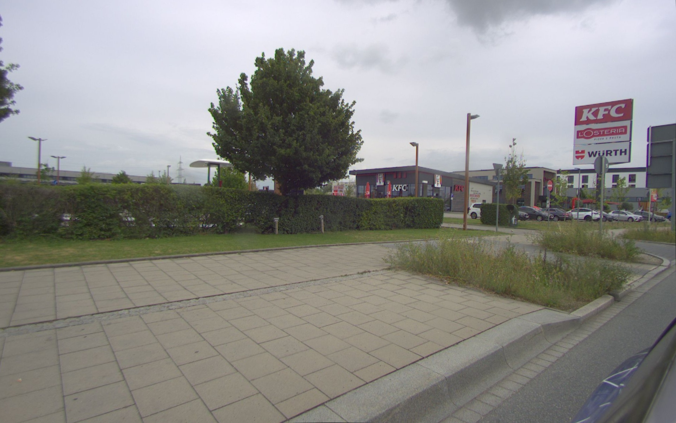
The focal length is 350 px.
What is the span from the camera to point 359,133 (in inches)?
486

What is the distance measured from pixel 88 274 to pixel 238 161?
6148mm

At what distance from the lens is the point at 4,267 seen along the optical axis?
530 cm

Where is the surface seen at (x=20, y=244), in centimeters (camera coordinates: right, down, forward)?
(-662, 75, 739)

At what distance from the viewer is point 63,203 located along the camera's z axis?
28.8 ft

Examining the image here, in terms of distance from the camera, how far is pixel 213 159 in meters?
16.4

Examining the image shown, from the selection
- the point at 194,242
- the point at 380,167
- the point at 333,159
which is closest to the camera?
the point at 194,242

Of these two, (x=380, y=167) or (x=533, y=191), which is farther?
(x=533, y=191)

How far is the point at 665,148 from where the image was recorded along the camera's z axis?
20.0 metres

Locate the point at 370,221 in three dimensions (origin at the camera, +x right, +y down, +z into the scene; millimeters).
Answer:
(1639, 608, 15384)

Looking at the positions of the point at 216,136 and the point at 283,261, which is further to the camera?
the point at 216,136

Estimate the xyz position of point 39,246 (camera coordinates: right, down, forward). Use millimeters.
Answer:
(-5982, 772, 7108)

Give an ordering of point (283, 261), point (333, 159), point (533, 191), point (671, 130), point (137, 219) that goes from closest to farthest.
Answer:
point (283, 261) < point (137, 219) < point (333, 159) < point (671, 130) < point (533, 191)

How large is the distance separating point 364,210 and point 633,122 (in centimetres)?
6731

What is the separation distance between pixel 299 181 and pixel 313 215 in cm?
168

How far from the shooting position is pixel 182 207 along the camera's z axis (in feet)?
33.9

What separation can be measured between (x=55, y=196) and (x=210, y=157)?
8.34 meters

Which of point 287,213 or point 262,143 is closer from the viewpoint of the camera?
point 262,143

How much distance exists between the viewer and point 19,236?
7.97 metres

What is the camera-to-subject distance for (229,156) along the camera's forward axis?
12501 mm

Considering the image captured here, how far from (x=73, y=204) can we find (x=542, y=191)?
8238 cm

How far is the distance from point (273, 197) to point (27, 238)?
20.9 feet

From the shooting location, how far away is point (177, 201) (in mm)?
10201
